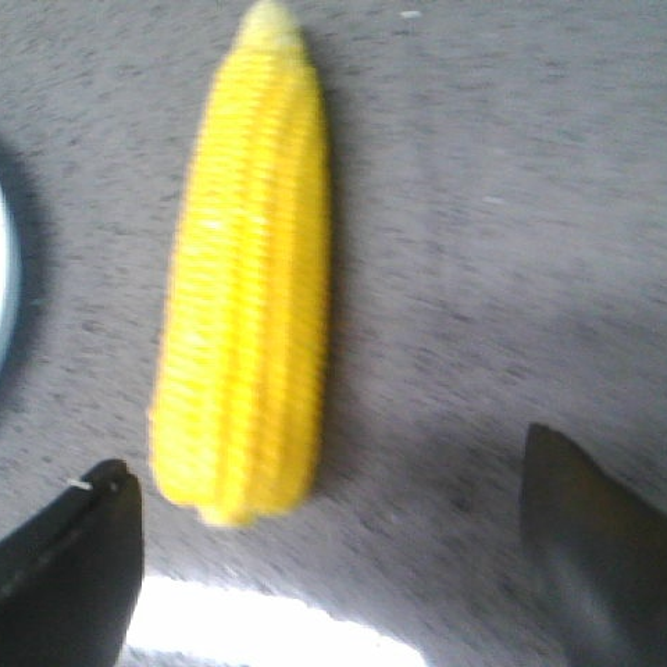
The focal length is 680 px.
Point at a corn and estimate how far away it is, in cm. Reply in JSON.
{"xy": [235, 409], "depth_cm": 19.6}
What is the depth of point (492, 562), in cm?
21.4
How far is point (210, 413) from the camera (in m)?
0.19
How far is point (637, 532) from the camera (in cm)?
8.4
